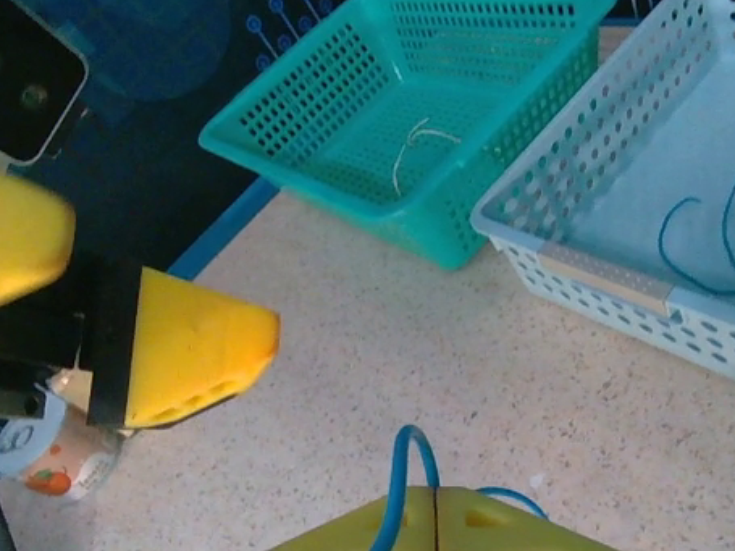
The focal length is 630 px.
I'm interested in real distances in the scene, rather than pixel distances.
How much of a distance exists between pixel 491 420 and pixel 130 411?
232 millimetres

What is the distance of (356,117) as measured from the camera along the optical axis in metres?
0.71

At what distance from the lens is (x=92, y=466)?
53.5 centimetres

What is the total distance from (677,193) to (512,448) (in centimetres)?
21.3

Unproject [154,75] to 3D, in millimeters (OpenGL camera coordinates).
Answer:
(-221, 209, -686)

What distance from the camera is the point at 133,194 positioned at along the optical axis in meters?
0.71

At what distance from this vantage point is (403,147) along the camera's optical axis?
0.64 metres

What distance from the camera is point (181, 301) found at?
229 mm

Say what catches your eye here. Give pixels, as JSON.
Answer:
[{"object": "blue cable", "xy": [399, 477]}]

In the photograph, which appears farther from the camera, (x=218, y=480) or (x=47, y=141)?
(x=218, y=480)

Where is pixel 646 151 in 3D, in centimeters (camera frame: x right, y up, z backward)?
(21.2, 9.5, -46.3)

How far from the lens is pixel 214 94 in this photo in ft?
2.39

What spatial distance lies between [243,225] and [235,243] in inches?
1.67

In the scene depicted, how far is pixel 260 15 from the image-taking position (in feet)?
2.40

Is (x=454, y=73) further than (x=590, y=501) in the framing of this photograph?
Yes

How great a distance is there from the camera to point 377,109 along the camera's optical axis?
0.71 metres

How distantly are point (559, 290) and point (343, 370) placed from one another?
0.18 meters
